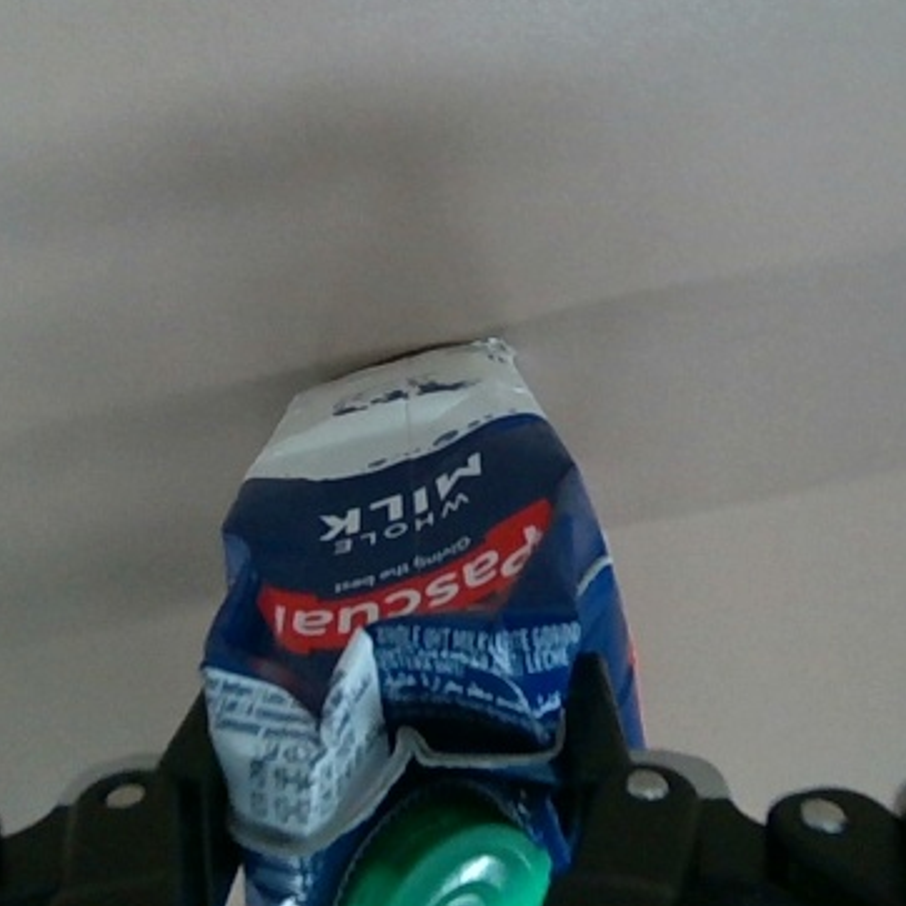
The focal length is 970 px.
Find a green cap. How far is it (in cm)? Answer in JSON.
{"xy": [449, 874], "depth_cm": 13.8}
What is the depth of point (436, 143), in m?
0.293
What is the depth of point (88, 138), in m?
0.294
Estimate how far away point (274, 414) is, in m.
0.320
